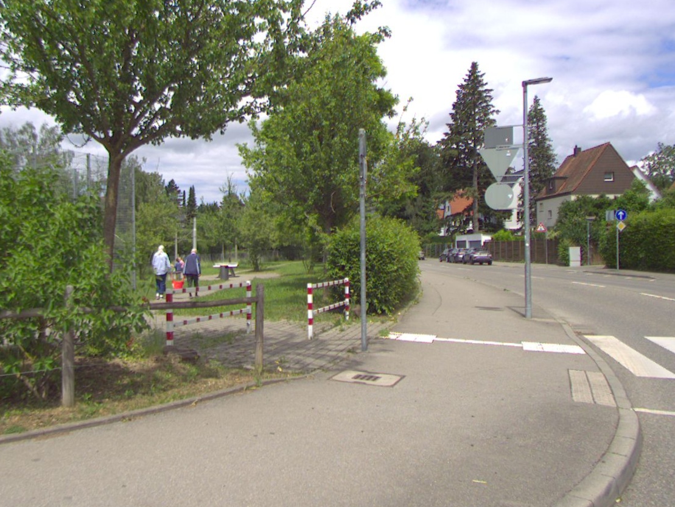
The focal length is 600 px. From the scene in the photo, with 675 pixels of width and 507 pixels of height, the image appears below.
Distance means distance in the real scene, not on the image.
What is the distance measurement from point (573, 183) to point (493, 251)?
36.8 feet

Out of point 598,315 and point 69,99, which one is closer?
point 69,99

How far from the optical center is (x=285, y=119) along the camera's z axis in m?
14.8

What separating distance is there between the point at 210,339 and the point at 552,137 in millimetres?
79397

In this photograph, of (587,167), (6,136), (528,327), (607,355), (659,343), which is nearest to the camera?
(607,355)

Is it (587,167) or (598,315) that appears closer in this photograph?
(598,315)

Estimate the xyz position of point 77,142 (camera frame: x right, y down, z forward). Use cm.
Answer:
(-390, -160, 862)

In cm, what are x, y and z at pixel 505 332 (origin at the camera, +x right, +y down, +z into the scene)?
(300, 138, 1158)

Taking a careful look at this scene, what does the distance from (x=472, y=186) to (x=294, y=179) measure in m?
70.8

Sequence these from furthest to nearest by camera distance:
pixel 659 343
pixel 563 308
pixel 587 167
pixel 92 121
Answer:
pixel 587 167
pixel 563 308
pixel 659 343
pixel 92 121

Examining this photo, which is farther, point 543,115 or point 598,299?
point 543,115

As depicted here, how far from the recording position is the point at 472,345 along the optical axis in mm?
9939

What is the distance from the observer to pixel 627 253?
3864 centimetres

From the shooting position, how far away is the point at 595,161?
66084mm

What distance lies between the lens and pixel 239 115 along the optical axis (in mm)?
6349

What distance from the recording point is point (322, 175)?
14154mm

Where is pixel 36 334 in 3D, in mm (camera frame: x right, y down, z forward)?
(-2456, 635, 4648)

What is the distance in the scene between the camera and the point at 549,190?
73387 mm

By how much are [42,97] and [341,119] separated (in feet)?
32.0

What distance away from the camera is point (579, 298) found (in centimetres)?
1910

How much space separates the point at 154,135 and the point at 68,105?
109 centimetres

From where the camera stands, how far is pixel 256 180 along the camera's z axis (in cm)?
1434

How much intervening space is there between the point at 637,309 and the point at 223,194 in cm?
3948
